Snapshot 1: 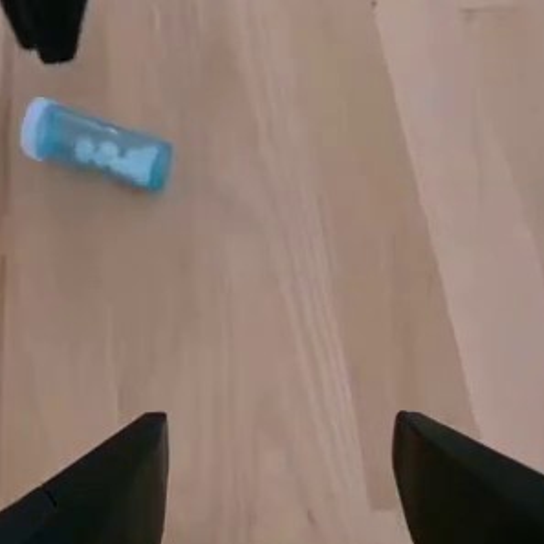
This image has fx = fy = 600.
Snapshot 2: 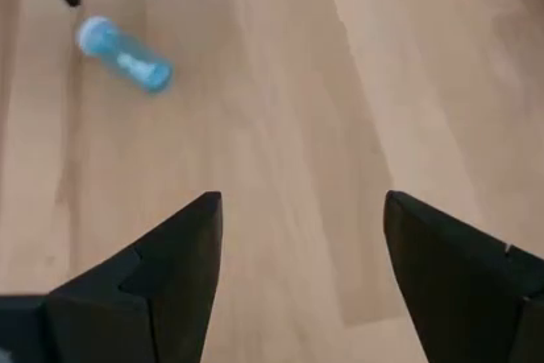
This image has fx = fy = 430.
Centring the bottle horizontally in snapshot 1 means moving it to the right.
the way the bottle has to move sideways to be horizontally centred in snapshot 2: right.
